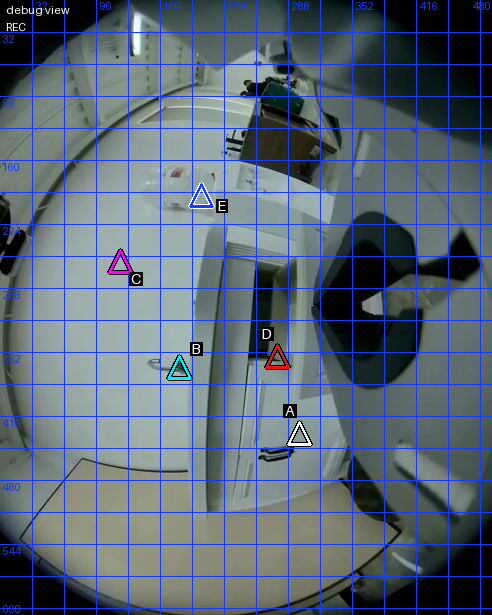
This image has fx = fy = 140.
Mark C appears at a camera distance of seven hundred fifteen millimetres.
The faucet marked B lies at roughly six hundred twenty-three millimetres from the camera.
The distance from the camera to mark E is seven hundred eighteen millimetres.
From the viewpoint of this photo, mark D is three hundred seventy-three millimetres away.
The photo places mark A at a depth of three hundred sixty-three millimetres.
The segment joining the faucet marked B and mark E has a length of nine hundred fifty-four millimetres.
